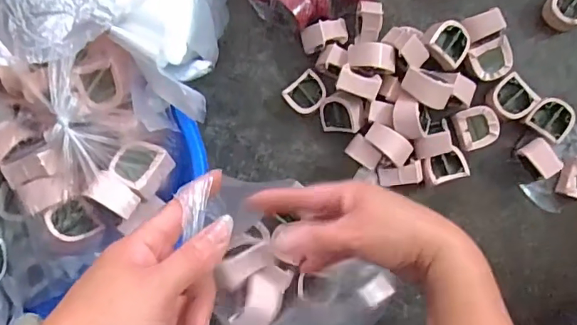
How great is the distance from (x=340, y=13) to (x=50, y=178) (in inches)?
14.31

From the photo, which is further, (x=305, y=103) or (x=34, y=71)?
(x=305, y=103)

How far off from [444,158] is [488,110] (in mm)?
73

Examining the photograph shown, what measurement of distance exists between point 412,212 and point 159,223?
172 mm

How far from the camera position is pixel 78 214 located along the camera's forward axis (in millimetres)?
439

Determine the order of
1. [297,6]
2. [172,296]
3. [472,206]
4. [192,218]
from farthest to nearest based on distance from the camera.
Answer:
[472,206] → [297,6] → [192,218] → [172,296]

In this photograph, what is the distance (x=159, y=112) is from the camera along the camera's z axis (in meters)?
0.44

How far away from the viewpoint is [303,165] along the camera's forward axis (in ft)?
1.99

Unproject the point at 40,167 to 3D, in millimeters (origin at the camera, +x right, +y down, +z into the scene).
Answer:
(-218, 5, 436)

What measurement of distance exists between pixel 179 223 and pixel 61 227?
18.4 cm

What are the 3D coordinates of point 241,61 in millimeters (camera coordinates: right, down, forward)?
(-58, -122, 600)

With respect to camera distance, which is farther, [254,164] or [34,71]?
[254,164]

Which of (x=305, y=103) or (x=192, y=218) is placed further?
(x=305, y=103)

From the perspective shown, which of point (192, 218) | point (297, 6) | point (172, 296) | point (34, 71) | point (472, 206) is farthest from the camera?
point (472, 206)

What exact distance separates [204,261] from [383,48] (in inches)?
13.62

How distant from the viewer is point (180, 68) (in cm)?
42.9

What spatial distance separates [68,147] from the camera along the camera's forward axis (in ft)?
1.42

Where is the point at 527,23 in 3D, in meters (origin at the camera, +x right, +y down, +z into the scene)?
(0.282, -0.164, 0.584)

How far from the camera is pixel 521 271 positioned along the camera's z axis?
59.4cm

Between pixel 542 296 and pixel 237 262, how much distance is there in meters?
0.39

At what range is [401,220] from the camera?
1.124ft

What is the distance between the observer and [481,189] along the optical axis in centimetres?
59.4

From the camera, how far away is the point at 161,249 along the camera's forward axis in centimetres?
29.3
